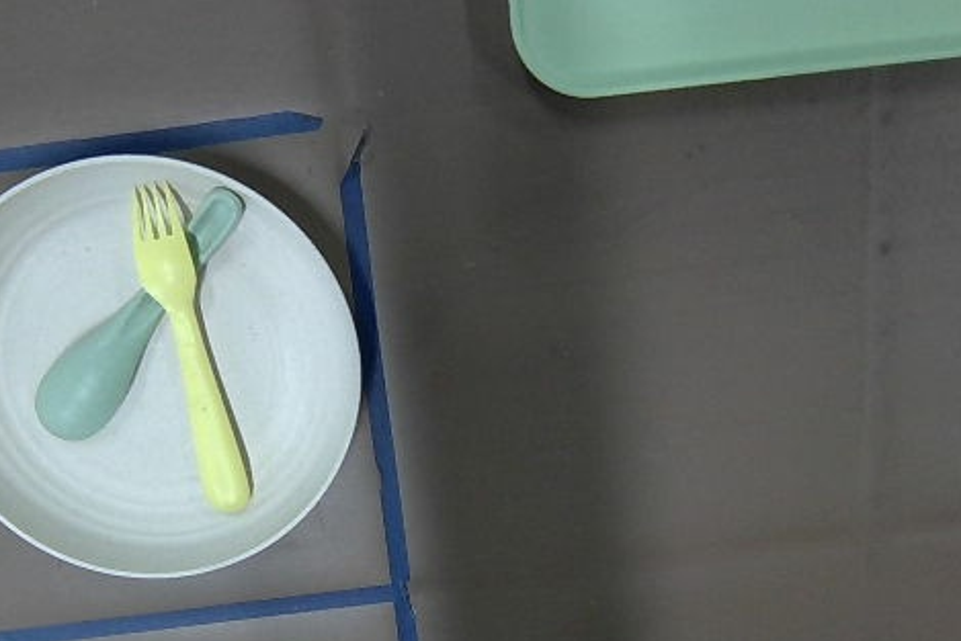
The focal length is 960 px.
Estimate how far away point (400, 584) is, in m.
0.501
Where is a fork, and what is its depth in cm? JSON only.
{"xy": [164, 263], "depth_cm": 43.2}
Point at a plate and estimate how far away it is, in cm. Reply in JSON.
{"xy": [37, 269], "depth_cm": 45.0}
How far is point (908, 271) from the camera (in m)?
0.455
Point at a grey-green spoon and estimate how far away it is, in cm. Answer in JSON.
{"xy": [82, 390], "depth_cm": 45.3}
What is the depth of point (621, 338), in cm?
46.4
